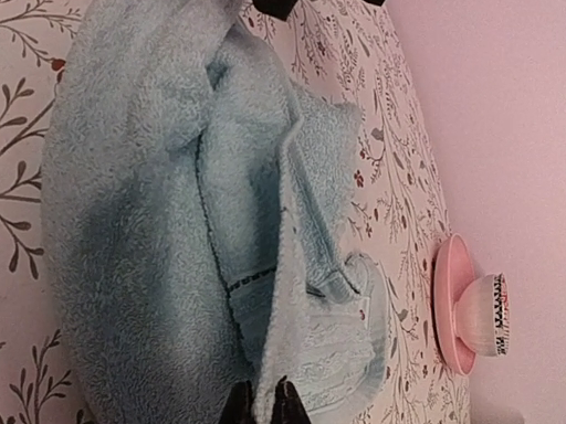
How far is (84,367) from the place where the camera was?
10.8 cm

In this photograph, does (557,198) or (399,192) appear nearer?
(399,192)

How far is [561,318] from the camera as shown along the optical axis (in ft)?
1.593

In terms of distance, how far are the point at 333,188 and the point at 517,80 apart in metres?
0.513

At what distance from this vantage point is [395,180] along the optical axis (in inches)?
15.91

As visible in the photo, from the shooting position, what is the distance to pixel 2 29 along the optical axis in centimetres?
10.9

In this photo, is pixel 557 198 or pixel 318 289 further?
pixel 557 198

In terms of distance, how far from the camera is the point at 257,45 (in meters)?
0.167

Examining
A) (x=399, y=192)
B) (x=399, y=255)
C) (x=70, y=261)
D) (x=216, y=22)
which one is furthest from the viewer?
(x=399, y=192)

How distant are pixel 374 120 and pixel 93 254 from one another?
342 mm

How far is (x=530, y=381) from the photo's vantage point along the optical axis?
20.15 inches

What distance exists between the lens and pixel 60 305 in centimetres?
11.1

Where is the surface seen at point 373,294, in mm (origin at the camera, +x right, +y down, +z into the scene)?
(72, 65, 289)

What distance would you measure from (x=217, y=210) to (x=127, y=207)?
36mm

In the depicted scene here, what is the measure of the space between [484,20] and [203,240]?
644 mm

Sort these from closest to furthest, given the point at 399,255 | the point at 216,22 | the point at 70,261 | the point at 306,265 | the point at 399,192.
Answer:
the point at 70,261 → the point at 216,22 → the point at 306,265 → the point at 399,255 → the point at 399,192

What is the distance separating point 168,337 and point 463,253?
513mm

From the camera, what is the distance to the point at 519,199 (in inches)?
20.82

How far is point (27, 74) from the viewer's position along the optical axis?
11.8cm

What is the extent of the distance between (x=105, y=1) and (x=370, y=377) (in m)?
0.255

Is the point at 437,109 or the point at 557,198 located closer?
the point at 557,198

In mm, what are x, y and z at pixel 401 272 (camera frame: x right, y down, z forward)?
(121, 61, 368)

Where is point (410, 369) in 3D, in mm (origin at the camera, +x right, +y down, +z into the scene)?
(131, 159, 347)
